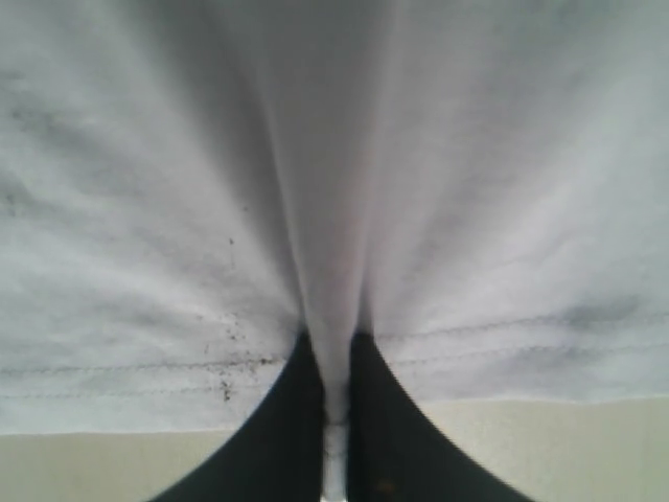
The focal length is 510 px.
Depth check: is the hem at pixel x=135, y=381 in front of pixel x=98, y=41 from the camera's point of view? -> no
